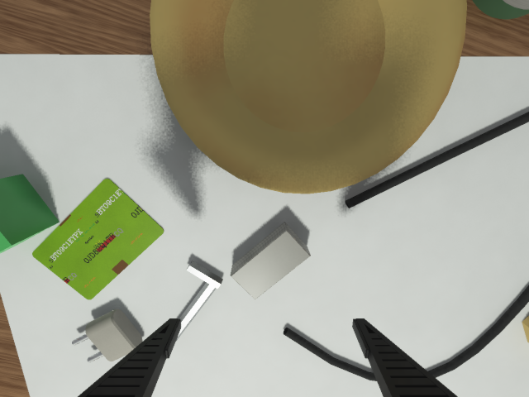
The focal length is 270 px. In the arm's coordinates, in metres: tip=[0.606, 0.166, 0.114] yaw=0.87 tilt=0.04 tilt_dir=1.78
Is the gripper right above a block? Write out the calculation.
Block: at (269, 260)
Spot straight below the gripper: (265, 279)
Error right in the image ≈ 0.003 m
Error up in the image ≈ 0.015 m
Image right, in the arm's axes = (cos(yaw), sin(yaw)) = (cos(0.87), sin(0.87)) = (0.645, 0.764)
Image up, in the arm's axes = (-sin(yaw), cos(yaw)) = (-0.764, 0.645)
Move = error right × image right + error up × image up = 0.003 × (0.645, 0.764) + 0.015 × (-0.764, 0.645) = (-0.010, 0.012) m
Target = tip + move = (0.606, 0.166) + (-0.010, 0.012) = (0.596, 0.178) m
Length of the move = √((-0.010)² + 0.012²) = 0.016 m
Lined up (within 0.02 m)? 0.016 < 0.02, so yes
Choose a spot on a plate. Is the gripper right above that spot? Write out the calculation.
Plate: at (306, 83)
Spot straight below the gripper: (265, 279)
Error right in the image ≈ 0.028 m
Error up in the image ≈ 0.130 m
Image right, in the arm's axes = (cos(yaw), sin(yaw)) = (cos(0.87), sin(0.87)) = (0.645, 0.764)
Image up, in the arm's axes = (-sin(yaw), cos(yaw)) = (-0.764, 0.645)
Move = error right × image right + error up × image up = 0.028 × (0.645, 0.764) + 0.130 × (-0.764, 0.645) = (-0.081, 0.105) m
Target = tip + move = (0.606, 0.166) + (-0.081, 0.105) = (0.525, 0.271) m
Length of the move = √((-0.081)² + 0.105²) = 0.133 m
Lined up (within 0.02 m)? 0.133 ≥ 0.02, so no
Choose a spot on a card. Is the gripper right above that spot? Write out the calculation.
Card: at (97, 240)
Spot straight below the gripper: (265, 279)
Error right in the image ≈ -0.121 m
Error up in the image ≈ 0.025 m
Image right, in the arm's axes = (cos(yaw), sin(yaw)) = (cos(0.87), sin(0.87)) = (0.645, 0.764)
Image up, in the arm's axes = (-sin(yaw), cos(yaw)) = (-0.764, 0.645)
Move = error right × image right + error up × image up = -0.121 × (0.645, 0.764) + 0.025 × (-0.764, 0.645) = (-0.097, -0.076) m
Target = tip + move = (0.606, 0.166) + (-0.097, -0.076) = (0.509, 0.090) m
Length of the move = √((-0.097)² + (-0.076)²) = 0.123 m
Lined up (within 0.02 m)? 0.123 ≥ 0.02, so no
